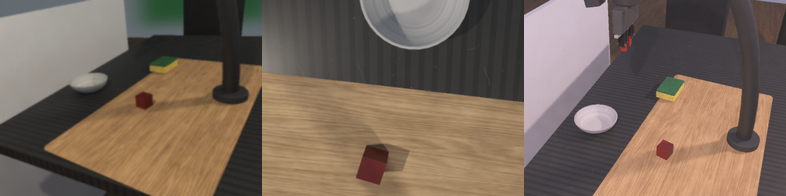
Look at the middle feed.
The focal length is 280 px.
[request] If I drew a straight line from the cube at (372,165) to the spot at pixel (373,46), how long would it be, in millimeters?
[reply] Somewhere around 151 mm.
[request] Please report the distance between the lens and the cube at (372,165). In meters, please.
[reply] Estimated at 0.370 m.
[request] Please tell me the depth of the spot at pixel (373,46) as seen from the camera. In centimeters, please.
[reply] 36.1 cm or so.
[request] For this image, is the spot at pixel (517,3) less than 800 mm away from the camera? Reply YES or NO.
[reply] YES
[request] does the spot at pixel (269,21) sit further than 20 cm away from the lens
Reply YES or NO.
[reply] YES
